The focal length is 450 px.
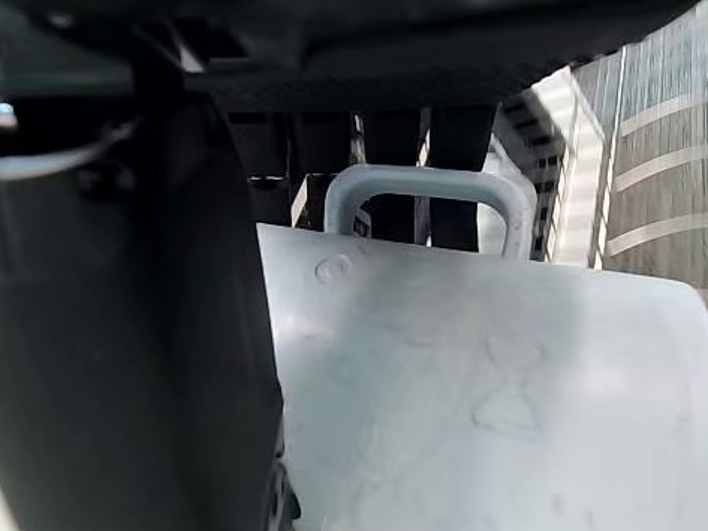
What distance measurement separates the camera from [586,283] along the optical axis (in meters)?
0.085

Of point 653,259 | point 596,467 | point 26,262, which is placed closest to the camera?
point 26,262

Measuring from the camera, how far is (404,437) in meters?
0.077

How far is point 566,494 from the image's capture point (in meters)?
0.067

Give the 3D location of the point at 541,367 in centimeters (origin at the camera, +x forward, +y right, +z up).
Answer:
(7.7, 3.2, -1.7)

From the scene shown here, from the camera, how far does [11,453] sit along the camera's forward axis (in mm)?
47

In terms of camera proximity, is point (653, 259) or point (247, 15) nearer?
point (247, 15)

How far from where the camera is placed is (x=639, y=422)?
0.228 ft

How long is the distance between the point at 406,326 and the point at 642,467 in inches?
1.64

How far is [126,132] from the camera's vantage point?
0.145ft

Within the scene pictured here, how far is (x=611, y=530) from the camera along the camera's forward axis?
0.212 feet

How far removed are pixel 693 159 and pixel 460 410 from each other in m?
0.774

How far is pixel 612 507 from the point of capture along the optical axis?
0.216ft

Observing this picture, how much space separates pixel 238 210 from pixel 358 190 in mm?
62

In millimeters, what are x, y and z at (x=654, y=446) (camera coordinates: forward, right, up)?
(68, 45, -27)

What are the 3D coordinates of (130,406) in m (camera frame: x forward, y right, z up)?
(0.048, -0.023, -0.014)

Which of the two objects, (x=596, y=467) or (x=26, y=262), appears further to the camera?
(x=596, y=467)

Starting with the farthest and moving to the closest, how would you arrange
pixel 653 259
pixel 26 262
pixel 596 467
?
pixel 653 259, pixel 596 467, pixel 26 262

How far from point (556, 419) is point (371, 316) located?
3.6cm

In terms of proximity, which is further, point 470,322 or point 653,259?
point 653,259

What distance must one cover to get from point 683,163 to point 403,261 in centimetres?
75.7

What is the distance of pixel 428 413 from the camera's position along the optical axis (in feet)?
0.256

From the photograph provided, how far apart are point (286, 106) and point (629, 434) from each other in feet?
0.271
